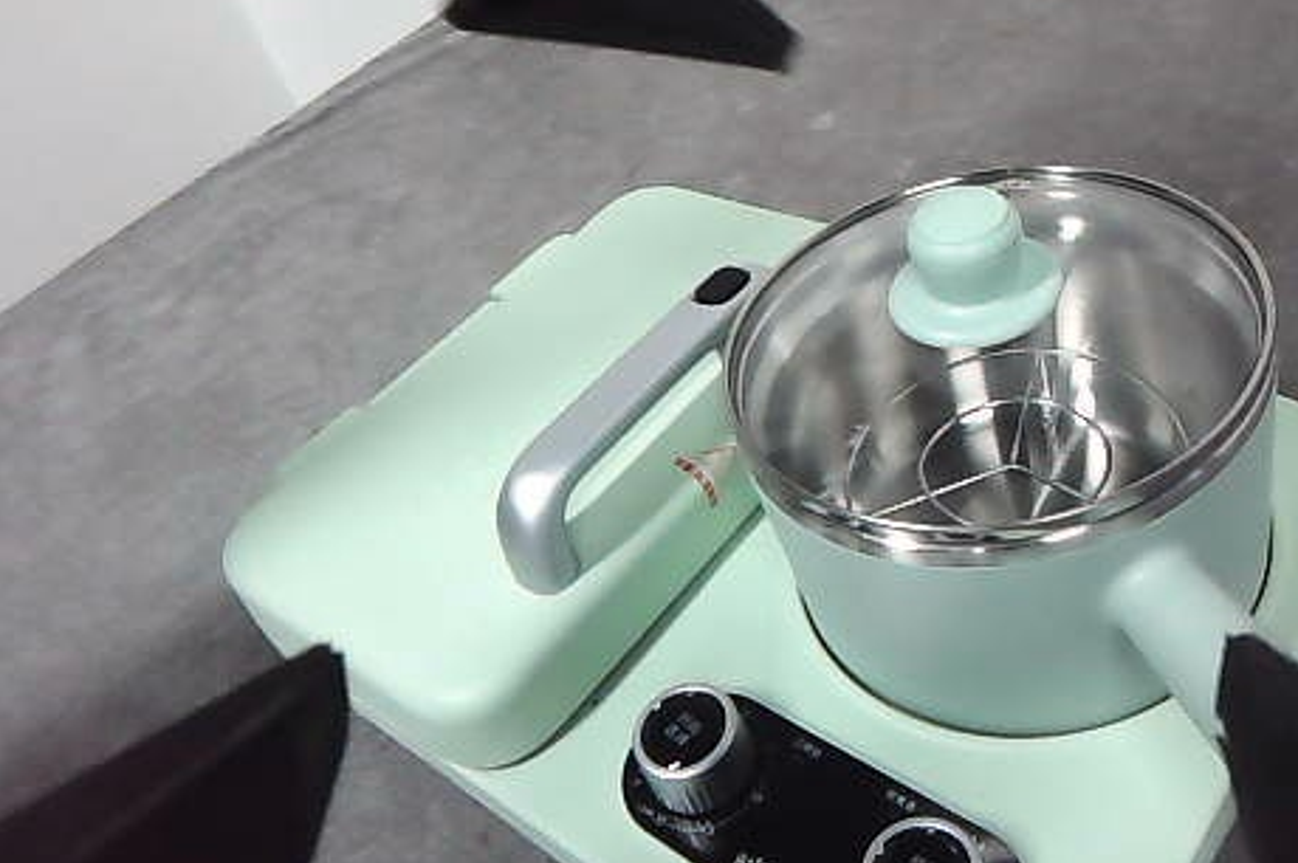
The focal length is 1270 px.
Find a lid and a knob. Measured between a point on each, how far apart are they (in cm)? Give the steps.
Lid: at (989, 294), depth ≈ 34.2 cm
Knob: at (692, 745), depth ≈ 37.4 cm
Offset across the image ≈ 15.4 cm
Depth offset = 37.4 - 34.2 = 3.2 cm
Total distance = √(offset across the image² + depth offset²) = √(15.4² + 3.2²) = 15.7 cm
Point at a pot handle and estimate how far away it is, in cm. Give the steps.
Position in the image: (543, 478)
Opposite edges: (514, 571), (677, 303)
Apparent span = √((677 - 514)² + (571 - 303)²) = 314 px
Real span ≈ 10.7 cm
Depth = focal length · real span / apparent span = 1270 · 10.7 / 314 = 43.3 cm
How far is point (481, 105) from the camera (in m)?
0.90
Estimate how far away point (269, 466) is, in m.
0.65
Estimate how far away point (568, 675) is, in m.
0.41
